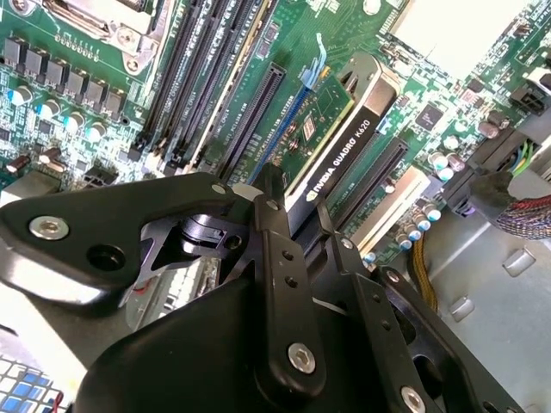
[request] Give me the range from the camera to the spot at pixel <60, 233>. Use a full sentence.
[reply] The spot at pixel <60, 233> has a depth from the camera of 6.5 cm.
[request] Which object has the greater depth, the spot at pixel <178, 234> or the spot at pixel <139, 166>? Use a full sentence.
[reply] Of the pair the spot at pixel <178, 234> and the spot at pixel <139, 166>, the one farther out is the spot at pixel <139, 166>.
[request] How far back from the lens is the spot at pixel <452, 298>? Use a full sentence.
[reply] Measured from the camera, the spot at pixel <452, 298> is 19.4 cm away.
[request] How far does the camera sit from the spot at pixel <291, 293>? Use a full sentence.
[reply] The spot at pixel <291, 293> has a depth from the camera of 7.8 cm.
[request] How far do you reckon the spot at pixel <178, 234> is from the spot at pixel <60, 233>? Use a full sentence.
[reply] Measured point to point, the spot at pixel <178, 234> and the spot at pixel <60, 233> are 4.1 cm apart.
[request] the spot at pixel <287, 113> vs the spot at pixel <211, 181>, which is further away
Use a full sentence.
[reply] Between the spot at pixel <287, 113> and the spot at pixel <211, 181>, the one lying at greater depth is the spot at pixel <287, 113>.
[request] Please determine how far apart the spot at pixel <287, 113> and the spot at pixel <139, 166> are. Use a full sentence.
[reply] Between the spot at pixel <287, 113> and the spot at pixel <139, 166>, the distance is 9.6 cm.
